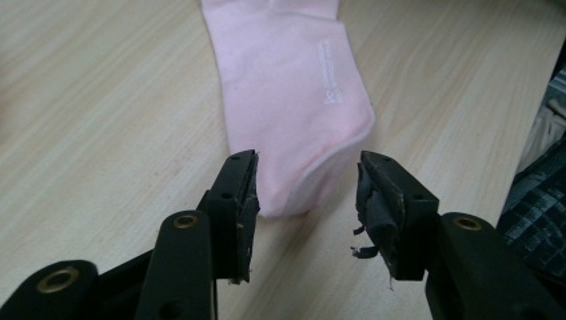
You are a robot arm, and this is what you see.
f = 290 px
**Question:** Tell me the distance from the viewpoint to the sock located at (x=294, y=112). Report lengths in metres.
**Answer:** About 0.159m

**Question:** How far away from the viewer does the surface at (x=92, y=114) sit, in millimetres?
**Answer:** About 158mm

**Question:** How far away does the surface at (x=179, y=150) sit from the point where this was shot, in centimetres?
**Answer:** About 15.2cm

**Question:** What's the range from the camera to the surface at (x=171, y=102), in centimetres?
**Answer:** About 16.2cm

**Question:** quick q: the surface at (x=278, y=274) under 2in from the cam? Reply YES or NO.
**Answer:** NO

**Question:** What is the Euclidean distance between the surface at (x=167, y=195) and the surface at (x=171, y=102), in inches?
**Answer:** About 2.1in

